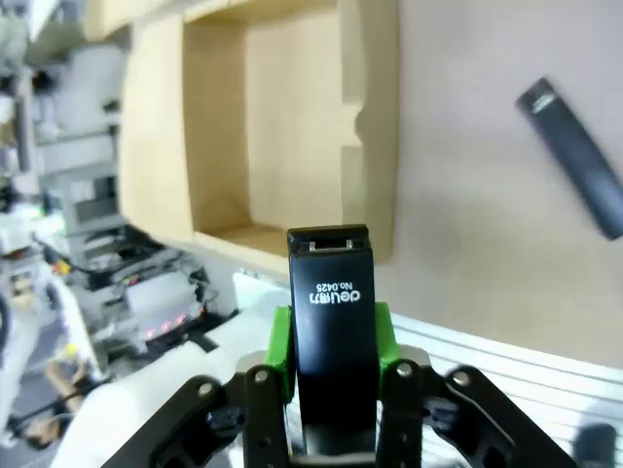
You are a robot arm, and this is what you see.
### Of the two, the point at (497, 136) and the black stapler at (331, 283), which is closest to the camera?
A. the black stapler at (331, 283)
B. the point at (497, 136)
A

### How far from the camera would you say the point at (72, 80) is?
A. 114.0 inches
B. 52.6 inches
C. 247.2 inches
A

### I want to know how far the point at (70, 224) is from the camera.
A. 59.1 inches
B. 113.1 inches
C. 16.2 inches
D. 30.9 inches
A

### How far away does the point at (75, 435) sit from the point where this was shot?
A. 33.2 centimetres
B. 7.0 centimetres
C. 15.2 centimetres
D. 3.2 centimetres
A

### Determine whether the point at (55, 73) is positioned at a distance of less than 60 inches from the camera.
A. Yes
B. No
B

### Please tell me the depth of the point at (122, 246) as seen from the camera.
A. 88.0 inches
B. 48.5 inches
A

